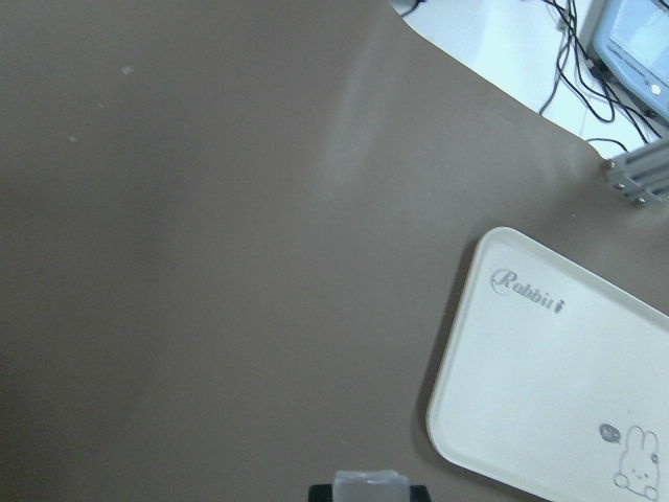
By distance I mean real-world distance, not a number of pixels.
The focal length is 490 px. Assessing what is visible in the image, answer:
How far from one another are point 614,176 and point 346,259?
331 millimetres

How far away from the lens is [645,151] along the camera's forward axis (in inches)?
19.70

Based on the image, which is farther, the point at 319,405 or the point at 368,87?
the point at 368,87

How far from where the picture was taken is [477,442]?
1.349 ft

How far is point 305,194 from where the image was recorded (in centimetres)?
40.7

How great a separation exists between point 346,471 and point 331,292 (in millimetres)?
136

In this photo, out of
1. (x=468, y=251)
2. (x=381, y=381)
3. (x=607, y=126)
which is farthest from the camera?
(x=607, y=126)

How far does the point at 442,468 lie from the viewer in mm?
396

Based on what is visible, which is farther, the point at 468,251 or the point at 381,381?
the point at 468,251

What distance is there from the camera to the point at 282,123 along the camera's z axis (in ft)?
1.36

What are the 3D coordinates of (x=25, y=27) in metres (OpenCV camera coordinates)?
(-0.228, -0.167, 0.356)

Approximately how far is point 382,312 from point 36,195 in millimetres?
271

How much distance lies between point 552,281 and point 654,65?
0.51 metres

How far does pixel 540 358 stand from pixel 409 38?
0.34 metres

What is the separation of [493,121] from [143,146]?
1.117 feet

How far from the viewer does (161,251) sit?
13.98 inches

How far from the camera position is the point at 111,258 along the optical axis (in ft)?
1.12

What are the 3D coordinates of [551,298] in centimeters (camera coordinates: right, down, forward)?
(21.1, 4.4, 47.5)

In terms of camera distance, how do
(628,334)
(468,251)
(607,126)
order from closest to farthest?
(468,251), (628,334), (607,126)

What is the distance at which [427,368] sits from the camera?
1.349 ft

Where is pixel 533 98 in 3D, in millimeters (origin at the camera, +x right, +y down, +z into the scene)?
(279, -218, 682)

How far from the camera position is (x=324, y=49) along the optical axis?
44.6cm

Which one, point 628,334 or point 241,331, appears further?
point 628,334
